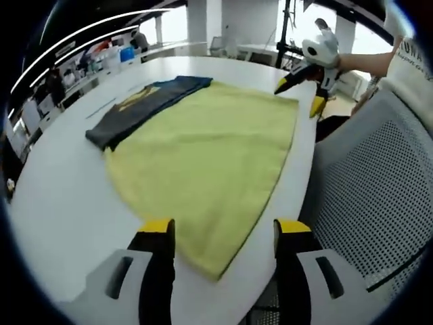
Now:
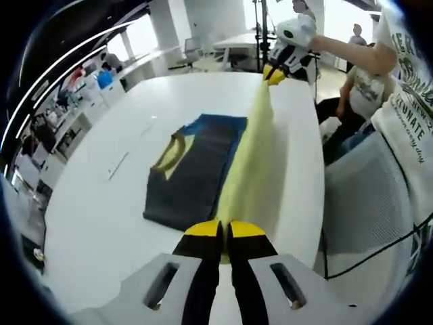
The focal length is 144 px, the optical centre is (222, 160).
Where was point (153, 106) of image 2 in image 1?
[155, 72]
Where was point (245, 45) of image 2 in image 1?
[268, 52]
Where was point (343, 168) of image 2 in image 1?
[340, 138]
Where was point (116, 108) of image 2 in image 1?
[125, 73]
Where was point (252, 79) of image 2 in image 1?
[257, 66]
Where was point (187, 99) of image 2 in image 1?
[186, 69]
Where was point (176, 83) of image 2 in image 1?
[185, 60]
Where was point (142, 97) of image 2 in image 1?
[150, 66]
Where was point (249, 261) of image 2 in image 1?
on the gripper
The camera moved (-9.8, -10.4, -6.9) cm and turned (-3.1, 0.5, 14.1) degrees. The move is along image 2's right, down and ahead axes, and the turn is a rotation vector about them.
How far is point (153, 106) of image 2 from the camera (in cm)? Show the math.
In image 1: (155, 72)
Lens distortion: too large to triangulate
Depth ~ 56.2 cm
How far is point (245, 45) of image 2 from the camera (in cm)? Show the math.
In image 1: (268, 52)
Lens distortion: too large to triangulate
Depth ~ 151.5 cm
